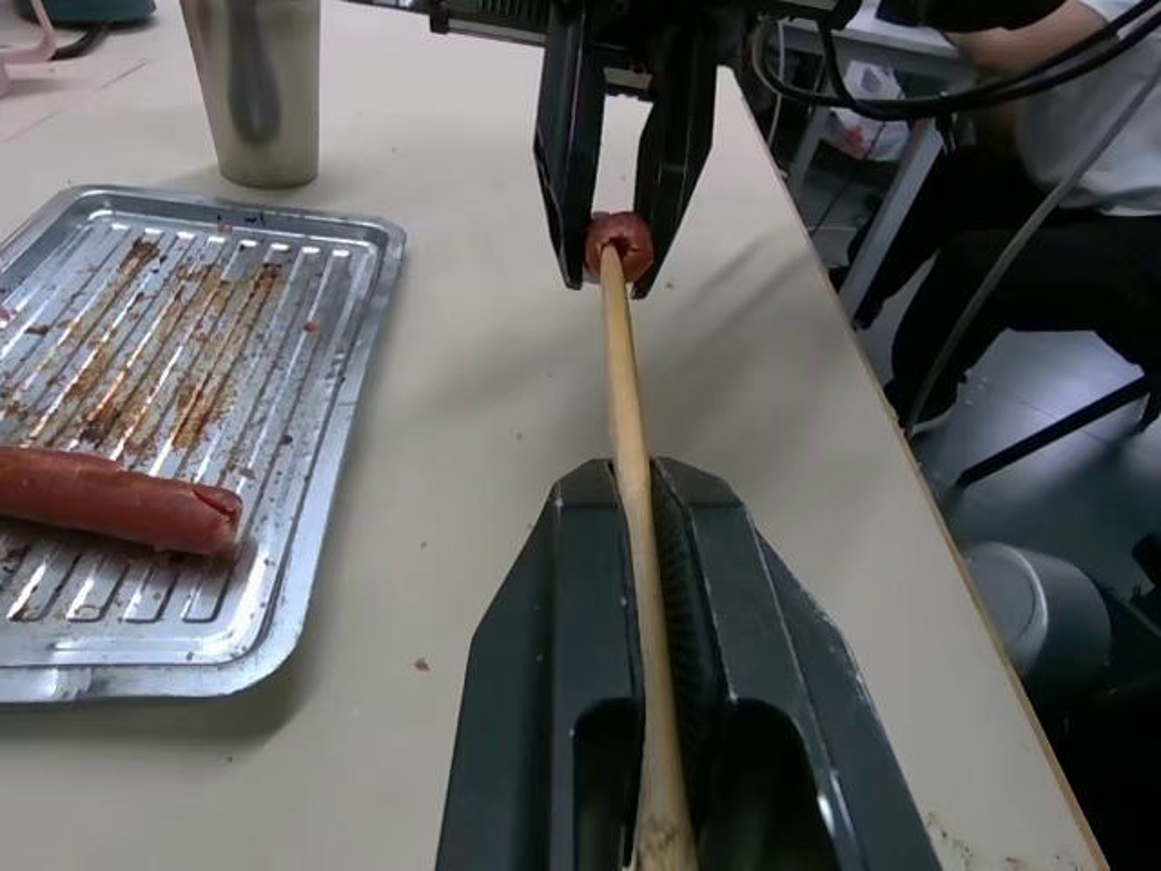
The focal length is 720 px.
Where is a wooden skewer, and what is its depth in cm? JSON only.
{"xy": [675, 833], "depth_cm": 6.5}
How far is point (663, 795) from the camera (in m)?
0.066
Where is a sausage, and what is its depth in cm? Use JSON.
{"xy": [58, 489], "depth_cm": 17.4}
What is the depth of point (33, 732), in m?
0.149
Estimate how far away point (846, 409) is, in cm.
29.1
